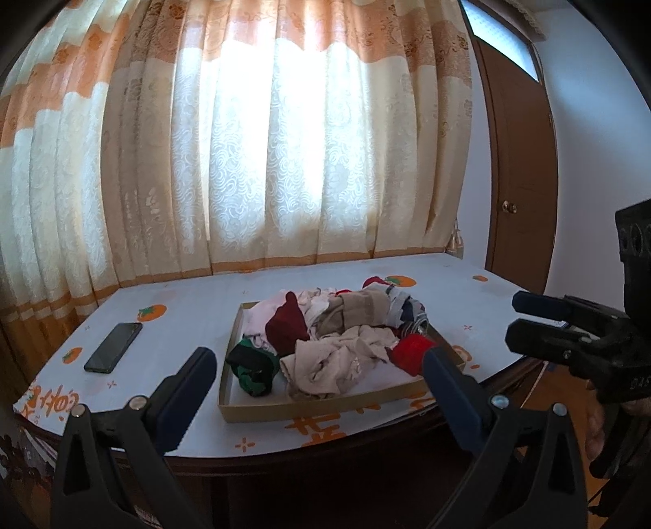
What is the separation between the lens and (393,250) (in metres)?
0.791

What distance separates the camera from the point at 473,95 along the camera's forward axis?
0.695m

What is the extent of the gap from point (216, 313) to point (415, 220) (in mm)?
651

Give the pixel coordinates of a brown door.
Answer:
[521, 183]

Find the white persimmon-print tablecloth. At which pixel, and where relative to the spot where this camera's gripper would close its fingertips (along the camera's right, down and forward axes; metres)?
[179,326], offset (-0.267, 0.059, 0.290)

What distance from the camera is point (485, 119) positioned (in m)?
0.749

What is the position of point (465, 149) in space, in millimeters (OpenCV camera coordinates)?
(527, -457, 690)

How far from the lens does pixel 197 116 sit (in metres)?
0.492

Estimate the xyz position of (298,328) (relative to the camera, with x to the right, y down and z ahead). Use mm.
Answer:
(-23, 58, 279)

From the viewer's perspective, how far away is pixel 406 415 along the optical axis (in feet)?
0.766

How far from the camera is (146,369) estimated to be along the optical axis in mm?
297

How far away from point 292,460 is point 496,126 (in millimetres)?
1359

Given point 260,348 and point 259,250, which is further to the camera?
point 259,250

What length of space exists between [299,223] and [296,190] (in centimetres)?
9.5

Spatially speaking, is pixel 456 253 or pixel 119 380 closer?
pixel 119 380

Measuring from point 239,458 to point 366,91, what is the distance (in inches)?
34.73

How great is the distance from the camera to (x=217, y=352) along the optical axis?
0.353m

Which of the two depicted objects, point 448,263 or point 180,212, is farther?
point 448,263

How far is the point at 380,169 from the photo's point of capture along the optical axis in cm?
67.8

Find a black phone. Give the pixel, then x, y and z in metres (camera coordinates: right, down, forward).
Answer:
(114, 346), at (-0.370, 0.126, 0.327)

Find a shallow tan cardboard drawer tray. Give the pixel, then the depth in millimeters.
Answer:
[325, 407], 239 millimeters
